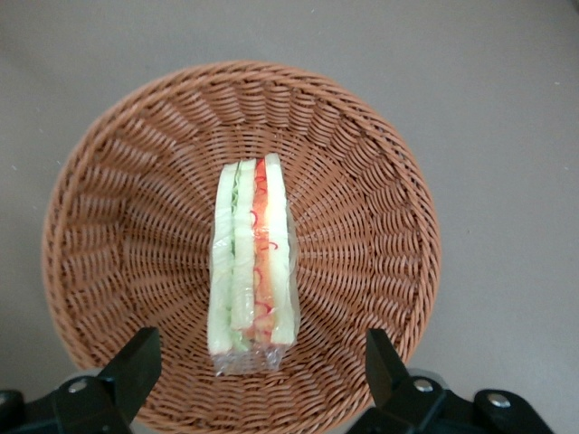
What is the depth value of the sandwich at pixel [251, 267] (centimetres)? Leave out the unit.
21.0
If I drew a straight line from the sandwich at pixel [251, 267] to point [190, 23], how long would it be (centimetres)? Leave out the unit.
22.0
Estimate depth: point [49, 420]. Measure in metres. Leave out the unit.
0.096
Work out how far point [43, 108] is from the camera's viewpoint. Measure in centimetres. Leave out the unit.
28.9
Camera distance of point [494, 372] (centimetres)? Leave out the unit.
34.2
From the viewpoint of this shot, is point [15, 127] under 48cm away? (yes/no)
Yes
